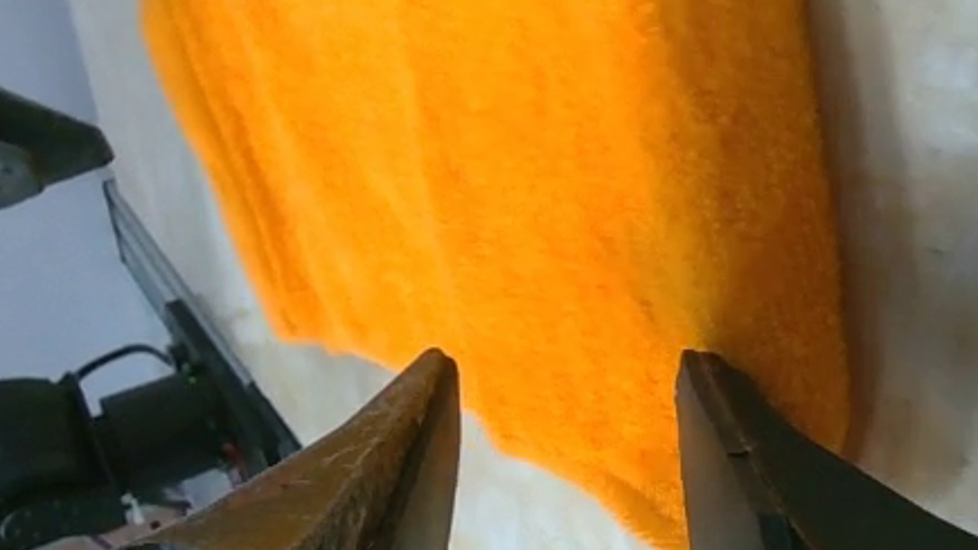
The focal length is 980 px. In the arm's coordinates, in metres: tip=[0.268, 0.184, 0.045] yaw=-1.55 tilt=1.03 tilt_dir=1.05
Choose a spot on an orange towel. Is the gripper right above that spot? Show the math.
Orange towel: at (483, 68)
Spot straight below the gripper: (655, 339)
Offset right in the picture ≈ -0.050 m
Offset up in the picture ≈ 0.034 m
Picture right, in the arm's axes = (cos(yaw), sin(yaw)) = (cos(-1.55), sin(-1.55)) = (0.021, -1.000)
Picture up, in the arm's axes = (-sin(yaw), cos(yaw)) = (1.000, 0.021)
Move = offset right × picture right + offset up × picture up = -0.050 × (0.021, -1.000) + 0.034 × (1.000, 0.021) = (0.033, 0.051) m
New position = tip + move = (0.268, 0.184) + (0.033, 0.051) = (0.301, 0.235) m
Distance to move = √(0.033² + 0.051²) = 0.061 m
Lined up (within 0.02 m)? 0.061 ≥ 0.02, so no
